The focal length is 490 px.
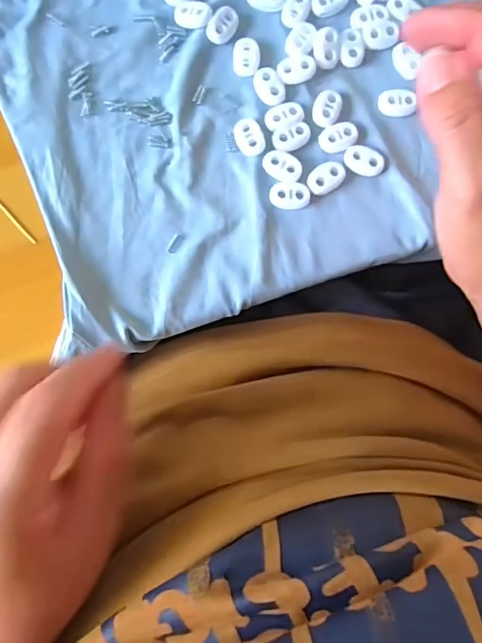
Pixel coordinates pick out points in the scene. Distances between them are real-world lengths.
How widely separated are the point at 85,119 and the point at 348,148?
0.499 feet

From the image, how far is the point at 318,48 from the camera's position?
0.281 metres

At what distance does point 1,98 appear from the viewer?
270 mm

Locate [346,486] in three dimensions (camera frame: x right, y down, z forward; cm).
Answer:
(4.4, 6.9, 20.6)

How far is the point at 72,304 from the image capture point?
0.841 feet

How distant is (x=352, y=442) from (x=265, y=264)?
10.5cm

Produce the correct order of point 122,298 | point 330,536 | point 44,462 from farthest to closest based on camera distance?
point 122,298
point 330,536
point 44,462

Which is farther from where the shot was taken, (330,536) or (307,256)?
(307,256)

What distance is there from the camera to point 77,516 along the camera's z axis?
177 mm

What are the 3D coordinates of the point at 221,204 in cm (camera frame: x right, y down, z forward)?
(-1.1, -6.7, 27.5)

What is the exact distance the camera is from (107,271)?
0.266 meters

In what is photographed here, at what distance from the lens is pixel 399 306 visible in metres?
0.318

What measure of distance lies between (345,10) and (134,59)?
130 millimetres

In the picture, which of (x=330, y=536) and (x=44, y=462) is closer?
(x=44, y=462)

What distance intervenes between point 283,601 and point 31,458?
0.100 metres

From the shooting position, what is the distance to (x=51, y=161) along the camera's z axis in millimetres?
267

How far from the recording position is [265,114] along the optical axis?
0.913ft

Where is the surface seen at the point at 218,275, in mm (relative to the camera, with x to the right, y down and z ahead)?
(-12, -26, 271)

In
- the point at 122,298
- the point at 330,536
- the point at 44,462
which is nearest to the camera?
the point at 44,462

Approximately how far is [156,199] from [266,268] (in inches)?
2.92

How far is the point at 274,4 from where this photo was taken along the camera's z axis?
0.933 ft

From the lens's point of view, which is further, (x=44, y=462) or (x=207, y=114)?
(x=207, y=114)

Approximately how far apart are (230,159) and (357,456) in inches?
6.83
